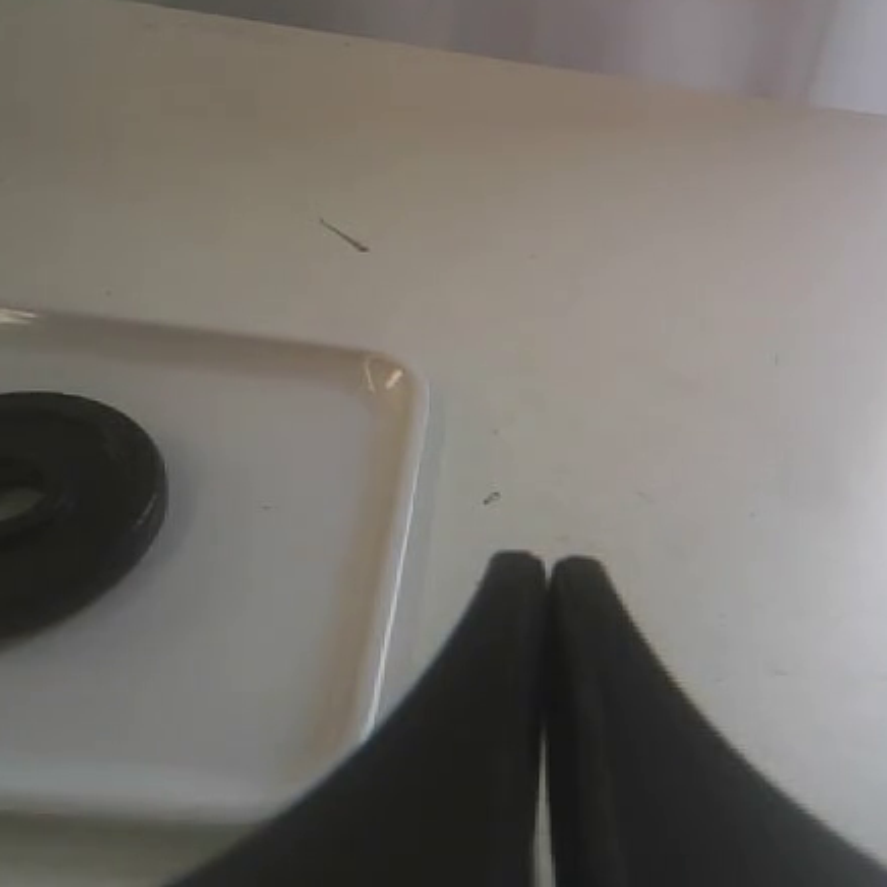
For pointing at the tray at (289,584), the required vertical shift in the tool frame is down.
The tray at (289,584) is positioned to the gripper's left.
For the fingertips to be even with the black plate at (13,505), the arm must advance 18.5 centimeters.
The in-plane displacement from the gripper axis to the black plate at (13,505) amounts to 16.7 centimeters left and 8.5 centimeters down.
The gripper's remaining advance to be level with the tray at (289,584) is 17.7 centimeters.
